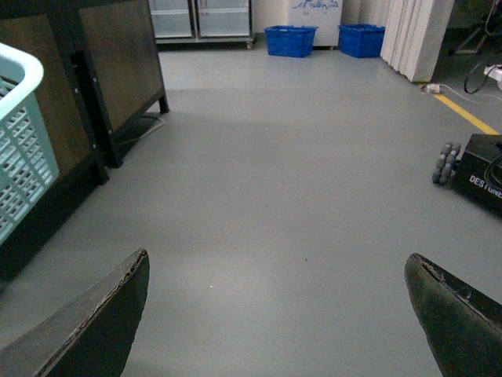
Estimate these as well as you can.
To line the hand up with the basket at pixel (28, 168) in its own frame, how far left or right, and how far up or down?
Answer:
left: 11.7 inches; down: 4.1 inches
